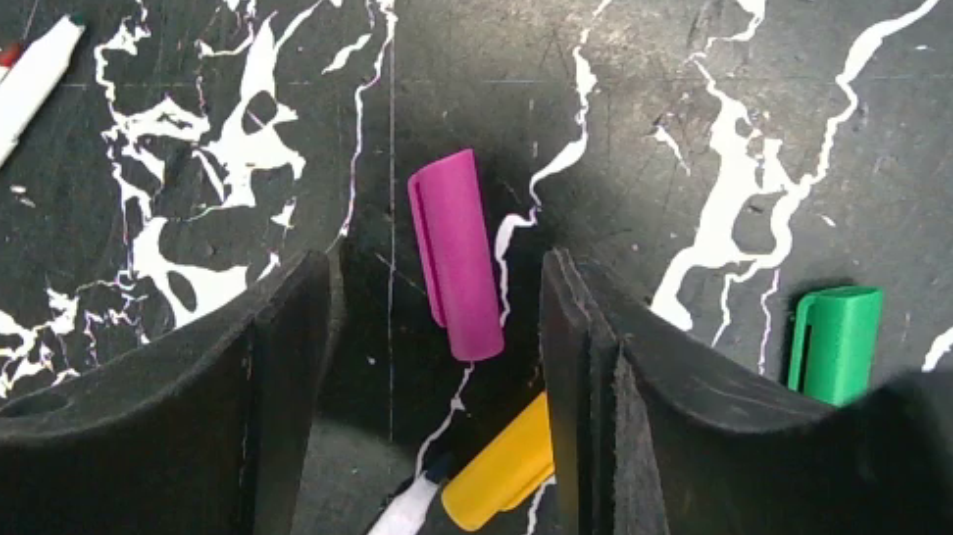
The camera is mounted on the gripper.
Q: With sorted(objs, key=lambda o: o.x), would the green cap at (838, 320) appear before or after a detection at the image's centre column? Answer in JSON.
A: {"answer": "after"}
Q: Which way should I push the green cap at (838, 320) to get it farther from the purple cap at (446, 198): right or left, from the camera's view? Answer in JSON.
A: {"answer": "right"}
